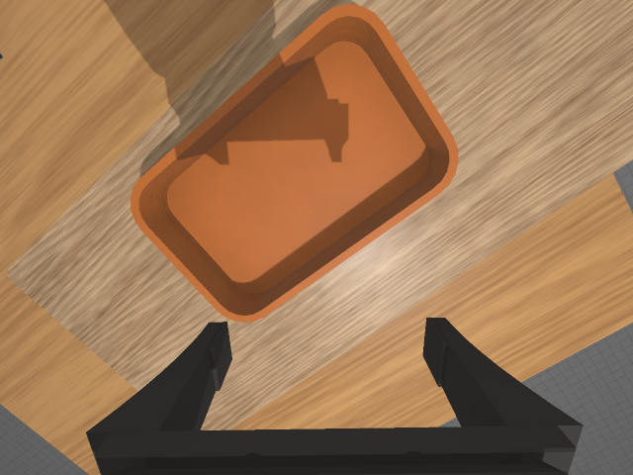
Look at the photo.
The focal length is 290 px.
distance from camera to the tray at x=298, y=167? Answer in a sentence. The z-distance from the camera to the tray at x=298, y=167 is 27.4cm.
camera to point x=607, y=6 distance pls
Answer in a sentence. Measured from the camera, point x=607, y=6 is 23.8cm away.
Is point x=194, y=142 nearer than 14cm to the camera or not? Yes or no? No
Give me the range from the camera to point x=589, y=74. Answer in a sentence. Relative to the camera, point x=589, y=74 sits at a depth of 25.1cm.
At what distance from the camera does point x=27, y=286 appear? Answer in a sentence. Relative to the camera, point x=27, y=286 sits at a depth of 31.5cm.
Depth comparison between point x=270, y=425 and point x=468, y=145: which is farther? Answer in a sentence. Between point x=270, y=425 and point x=468, y=145, the one lying at greater depth is point x=270, y=425.
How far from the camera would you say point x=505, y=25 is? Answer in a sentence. In camera coordinates, point x=505, y=25 has a depth of 24.3cm.
